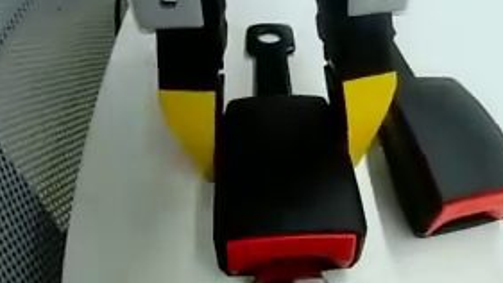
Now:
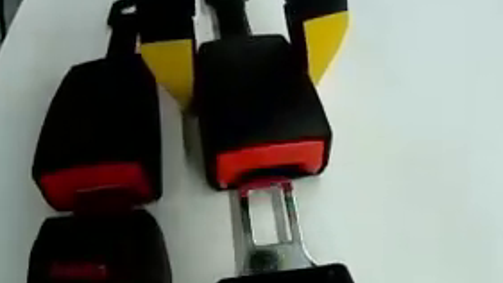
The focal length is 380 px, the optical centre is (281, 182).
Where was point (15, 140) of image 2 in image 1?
[150, 179]
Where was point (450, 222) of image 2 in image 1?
out of view
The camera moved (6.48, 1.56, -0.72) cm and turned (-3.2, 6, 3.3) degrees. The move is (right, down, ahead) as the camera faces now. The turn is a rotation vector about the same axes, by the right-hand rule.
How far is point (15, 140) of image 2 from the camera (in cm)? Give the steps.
Same point in image 1: (150, 179)
Lens distortion: too large to triangulate
Depth ≈ 16.4 cm
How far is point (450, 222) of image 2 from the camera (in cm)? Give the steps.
Same point in image 1: out of view, so can't triangulate
Depth ≈ 16.3 cm
